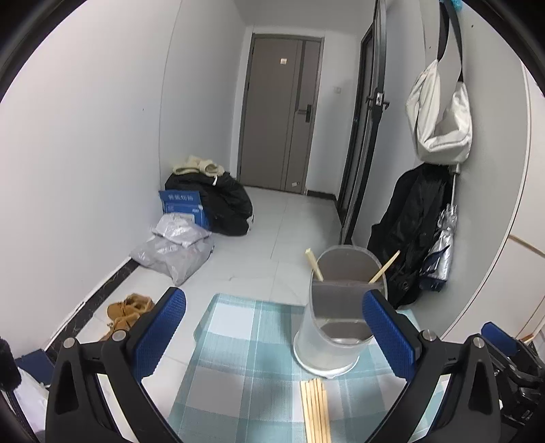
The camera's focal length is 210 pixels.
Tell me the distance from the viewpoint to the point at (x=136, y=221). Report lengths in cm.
98.7
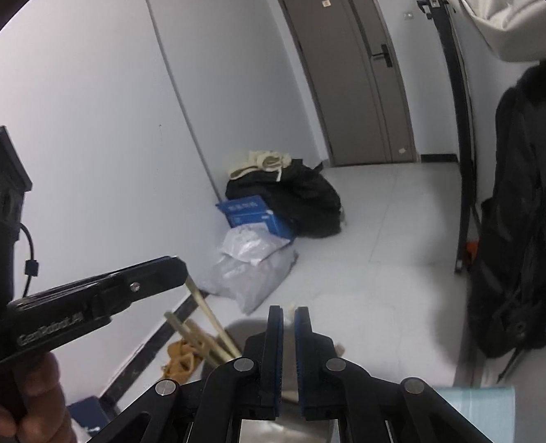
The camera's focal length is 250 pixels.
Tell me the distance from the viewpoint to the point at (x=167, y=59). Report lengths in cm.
103.5
